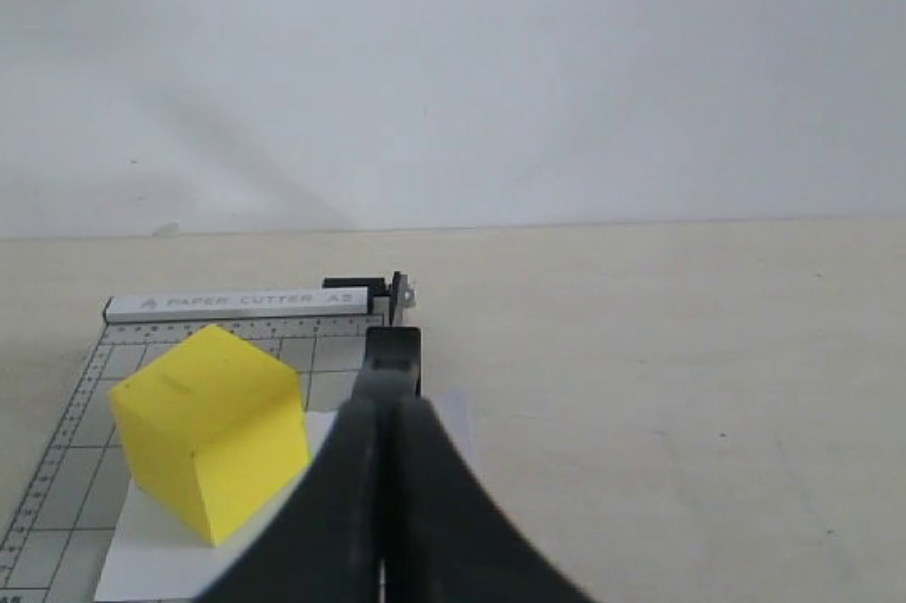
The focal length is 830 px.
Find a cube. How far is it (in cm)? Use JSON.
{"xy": [209, 418], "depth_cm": 35.7}
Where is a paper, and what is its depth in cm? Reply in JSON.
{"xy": [155, 558], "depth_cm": 37.0}
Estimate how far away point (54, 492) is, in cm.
40.5
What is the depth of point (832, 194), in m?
0.62
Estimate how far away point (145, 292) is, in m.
0.60
